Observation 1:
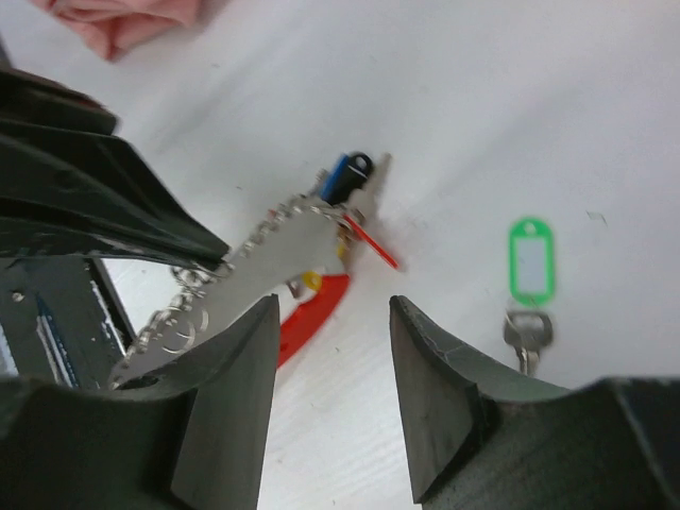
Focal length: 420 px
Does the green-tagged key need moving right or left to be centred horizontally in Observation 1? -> left
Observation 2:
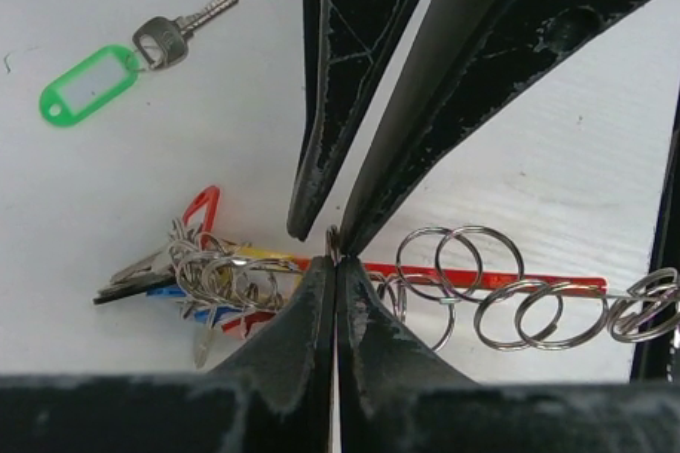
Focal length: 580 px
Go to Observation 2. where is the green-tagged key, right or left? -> left
